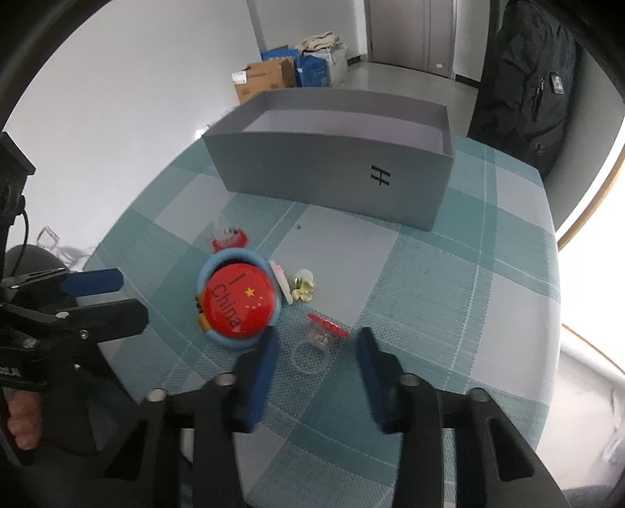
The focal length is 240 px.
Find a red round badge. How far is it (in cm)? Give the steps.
Position in the image: (239, 295)
Opposite edges: (228, 337), (250, 264)
Size in the image = √((250 − 228)² + (337 − 264)²) = 76 px
Actual size ≈ 4.2 cm
Distance from the camera = focal length × actual size / size in the image = 240 × 4.2 / 76 = 13.3 cm
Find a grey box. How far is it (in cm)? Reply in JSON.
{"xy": [374, 154], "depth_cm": 12.2}
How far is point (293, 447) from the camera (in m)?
0.099
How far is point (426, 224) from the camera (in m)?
0.151
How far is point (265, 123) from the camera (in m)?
0.213
